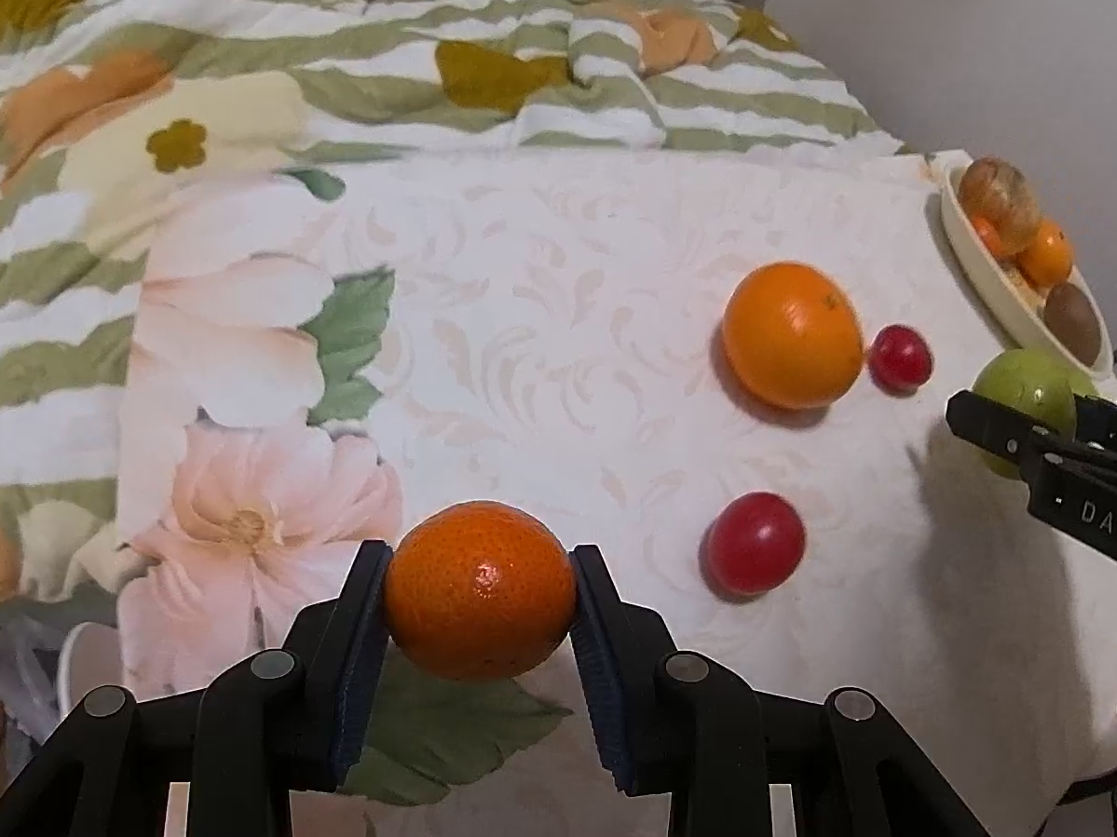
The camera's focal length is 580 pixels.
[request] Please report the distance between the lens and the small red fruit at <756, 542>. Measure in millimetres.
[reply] Estimated at 152 millimetres.
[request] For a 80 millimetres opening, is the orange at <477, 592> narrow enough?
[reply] Yes
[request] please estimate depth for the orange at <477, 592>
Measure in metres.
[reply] Looks like 0.094 metres.
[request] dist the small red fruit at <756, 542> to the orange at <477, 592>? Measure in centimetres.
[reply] Roughly 10.0 centimetres in a straight line.
